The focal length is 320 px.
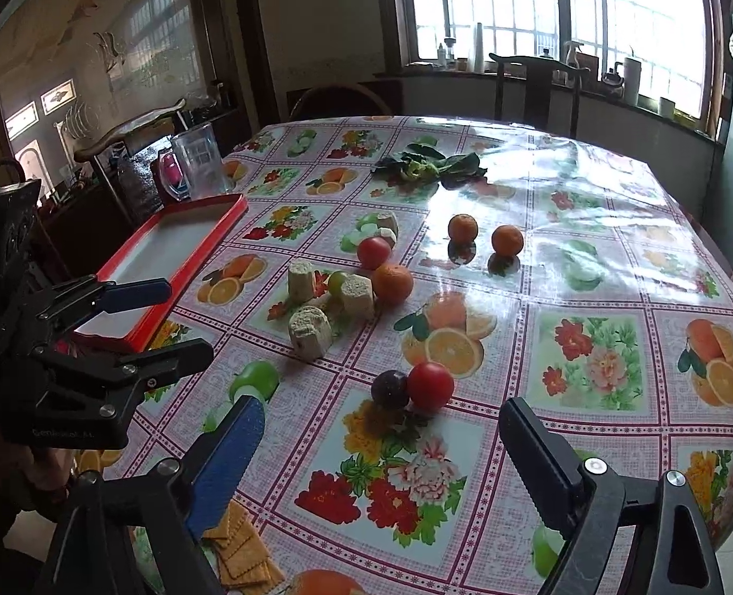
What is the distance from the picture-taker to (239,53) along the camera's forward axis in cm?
136.2

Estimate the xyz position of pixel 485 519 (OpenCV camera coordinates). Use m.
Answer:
(0.070, 0.132, 0.150)

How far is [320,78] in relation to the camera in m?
1.632

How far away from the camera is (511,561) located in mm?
126

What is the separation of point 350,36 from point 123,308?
1.912 meters

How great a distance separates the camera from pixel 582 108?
3.497 ft

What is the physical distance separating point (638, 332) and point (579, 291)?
2.90 inches

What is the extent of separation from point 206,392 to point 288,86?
2079mm

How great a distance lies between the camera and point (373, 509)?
0.166 m

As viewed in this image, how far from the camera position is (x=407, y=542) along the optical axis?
0.485ft

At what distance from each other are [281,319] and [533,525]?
264mm

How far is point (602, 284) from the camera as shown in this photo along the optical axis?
0.833 ft

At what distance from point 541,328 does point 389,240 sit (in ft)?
0.585

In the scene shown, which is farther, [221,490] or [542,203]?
[542,203]

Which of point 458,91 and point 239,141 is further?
point 239,141

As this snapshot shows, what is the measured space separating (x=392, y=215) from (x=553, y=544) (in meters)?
0.340

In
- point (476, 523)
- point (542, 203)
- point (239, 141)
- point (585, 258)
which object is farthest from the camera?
point (239, 141)

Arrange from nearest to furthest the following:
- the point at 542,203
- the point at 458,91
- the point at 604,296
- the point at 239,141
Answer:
the point at 604,296 < the point at 542,203 < the point at 458,91 < the point at 239,141

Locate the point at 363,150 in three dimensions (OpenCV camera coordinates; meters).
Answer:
(-0.008, -0.271, 0.552)

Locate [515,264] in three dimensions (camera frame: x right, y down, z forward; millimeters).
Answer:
(153, -36, 309)

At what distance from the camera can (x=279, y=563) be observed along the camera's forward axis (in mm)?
141

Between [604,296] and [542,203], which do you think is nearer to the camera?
[604,296]

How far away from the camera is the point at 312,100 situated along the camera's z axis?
173.3 centimetres
